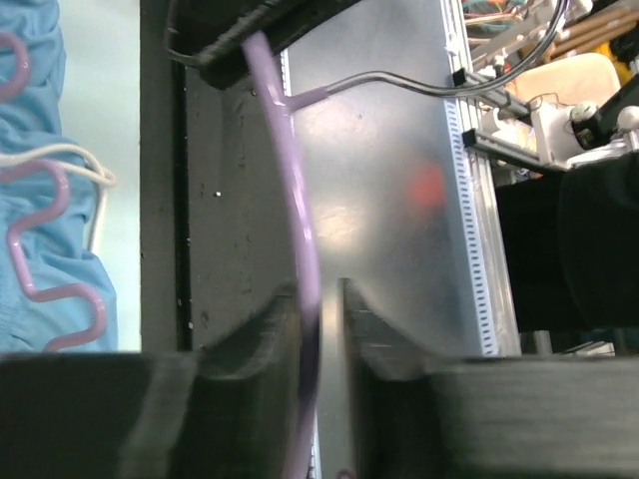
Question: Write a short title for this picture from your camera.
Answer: Purple Hanger Up Close

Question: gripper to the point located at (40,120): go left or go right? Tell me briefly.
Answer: My answer: left.

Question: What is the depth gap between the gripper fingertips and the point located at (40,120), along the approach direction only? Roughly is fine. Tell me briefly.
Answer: That'd be 18 centimeters.

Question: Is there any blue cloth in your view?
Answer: Yes, there is blue cloth at the left side of the view.

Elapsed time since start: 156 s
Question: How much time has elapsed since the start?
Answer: 156 seconds have elapsed since the start.

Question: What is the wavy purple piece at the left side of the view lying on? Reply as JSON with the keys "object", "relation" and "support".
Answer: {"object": "wavy purple piece", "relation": "on", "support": "blue fabric"}

